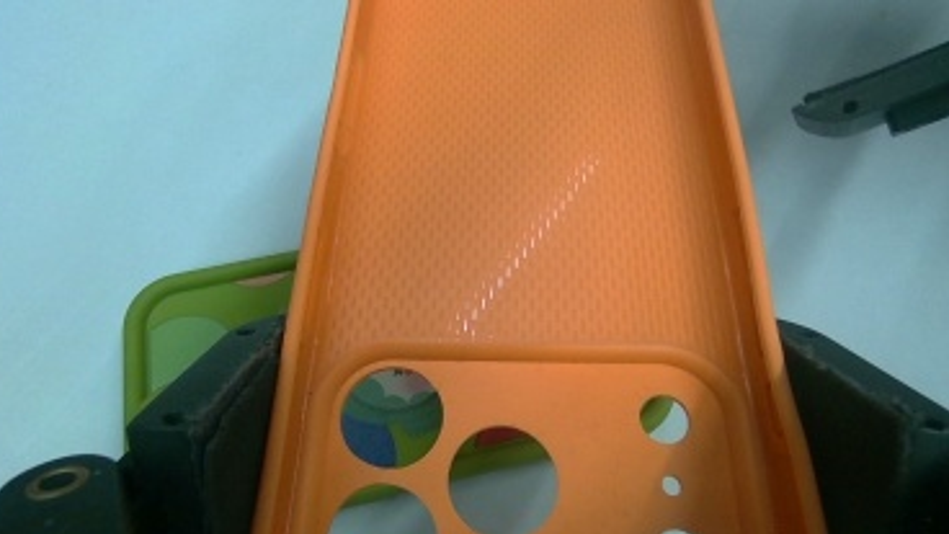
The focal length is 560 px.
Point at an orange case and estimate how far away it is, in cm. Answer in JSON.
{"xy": [532, 267], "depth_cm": 8.8}
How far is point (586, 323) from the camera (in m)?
0.08
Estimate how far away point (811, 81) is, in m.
0.21
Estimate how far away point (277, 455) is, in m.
0.07
